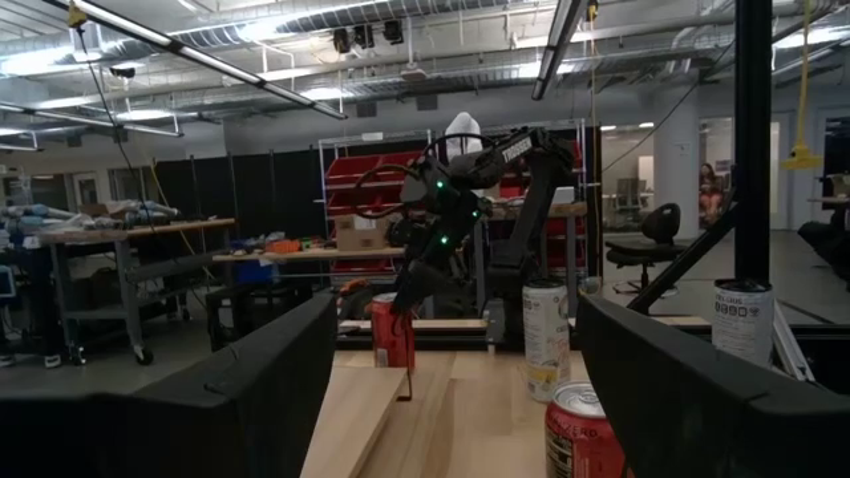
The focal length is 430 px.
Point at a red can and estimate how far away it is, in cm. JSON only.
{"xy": [391, 324], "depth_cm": 65.1}
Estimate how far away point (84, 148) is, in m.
4.79
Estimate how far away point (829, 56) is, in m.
4.46
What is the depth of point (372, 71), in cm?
470.8
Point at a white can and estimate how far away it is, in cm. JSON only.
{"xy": [545, 291], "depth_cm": 53.5}
